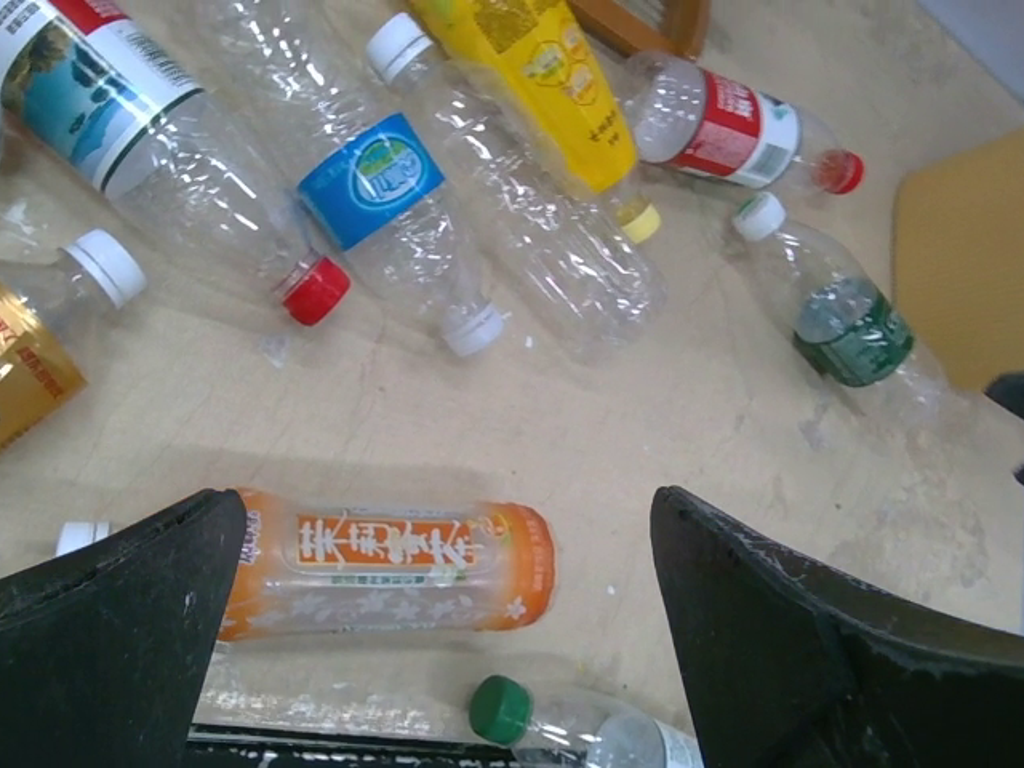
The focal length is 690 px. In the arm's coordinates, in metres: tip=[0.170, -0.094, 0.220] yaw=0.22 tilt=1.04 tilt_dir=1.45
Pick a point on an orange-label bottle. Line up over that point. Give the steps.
Orange-label bottle: at (348, 568)
Where the gripper would land: (246, 481)
Offset right in the image ≈ 0.031 m
Offset up in the image ≈ -0.036 m
Image right, in the arm's axes = (cos(yaw), sin(yaw)) = (cos(0.22), sin(0.22)) = (0.976, 0.218)
Image up, in the arm's axes = (-sin(yaw), cos(yaw)) = (-0.218, 0.976)
Move = offset right · image right + offset up · image up = 0.031 · (0.976, 0.218) + (-0.036) · (-0.218, 0.976) = (0.038, -0.028) m
Goal = tip + move = (0.170, -0.094) + (0.038, -0.028) = (0.208, -0.122) m
Length of the move = √(0.038² + (-0.028)²) = 0.047 m
Lined up to begin with (within 0.02 m)? 0.047 ≥ 0.02, so no
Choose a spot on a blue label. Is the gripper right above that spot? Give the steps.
Blue label: at (376, 175)
Where the gripper would land: (246, 481)
Offset right in the image ≈ 0.040 m
Offset up in the image ≈ 0.140 m
Image right, in the arm's axes = (cos(yaw), sin(yaw)) = (cos(0.22), sin(0.22)) = (0.976, 0.218)
Image up, in the arm's axes = (-sin(yaw), cos(yaw)) = (-0.218, 0.976)
Move = offset right · image right + offset up · image up = 0.040 · (0.976, 0.218) + 0.140 · (-0.218, 0.976) = (0.009, 0.145) m
Goal = tip + move = (0.170, -0.094) + (0.009, 0.145) = (0.179, 0.051) m
Length of the move = √(0.009² + 0.145²) = 0.145 m
Lined up (within 0.02 m)? 0.145 ≥ 0.02, so no
